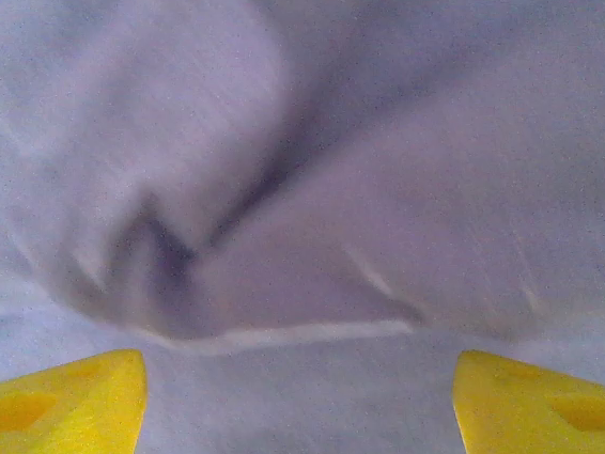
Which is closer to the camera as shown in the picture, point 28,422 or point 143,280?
point 28,422

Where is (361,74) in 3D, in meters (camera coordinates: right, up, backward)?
(0.013, 0.033, -0.088)

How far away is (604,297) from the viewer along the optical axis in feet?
0.337

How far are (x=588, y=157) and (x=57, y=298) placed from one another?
137mm

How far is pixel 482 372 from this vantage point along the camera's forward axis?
8.2 centimetres

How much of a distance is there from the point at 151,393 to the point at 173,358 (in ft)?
0.053

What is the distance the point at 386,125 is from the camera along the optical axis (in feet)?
0.300

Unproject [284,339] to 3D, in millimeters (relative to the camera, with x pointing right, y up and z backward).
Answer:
(-5, -30, -114)

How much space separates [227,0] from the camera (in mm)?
85

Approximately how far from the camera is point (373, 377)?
0.117 m

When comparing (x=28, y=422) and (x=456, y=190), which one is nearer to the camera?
(x=28, y=422)

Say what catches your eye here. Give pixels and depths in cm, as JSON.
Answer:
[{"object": "T-shirt", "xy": [306, 205], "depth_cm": 9.8}]

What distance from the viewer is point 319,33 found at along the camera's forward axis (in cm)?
8.6

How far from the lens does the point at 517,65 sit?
85 mm

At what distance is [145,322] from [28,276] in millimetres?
35

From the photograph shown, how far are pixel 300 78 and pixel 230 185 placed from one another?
1.15 inches

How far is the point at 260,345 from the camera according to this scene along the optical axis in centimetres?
11.6
